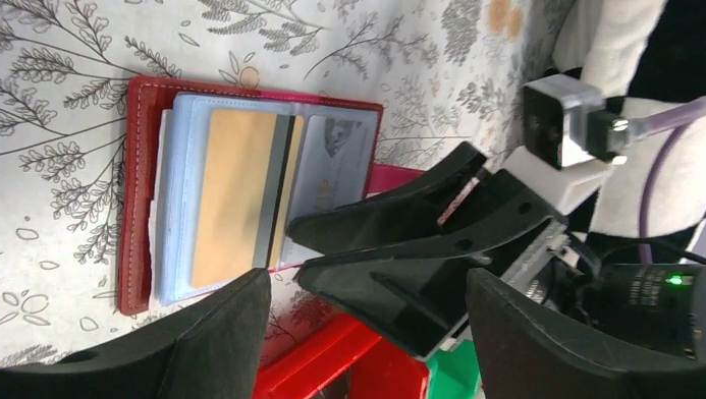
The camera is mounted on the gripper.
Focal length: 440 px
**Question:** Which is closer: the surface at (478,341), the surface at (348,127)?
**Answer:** the surface at (478,341)

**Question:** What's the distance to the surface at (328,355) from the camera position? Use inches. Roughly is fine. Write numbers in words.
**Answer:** eleven inches

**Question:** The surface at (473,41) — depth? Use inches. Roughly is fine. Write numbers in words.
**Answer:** fourteen inches

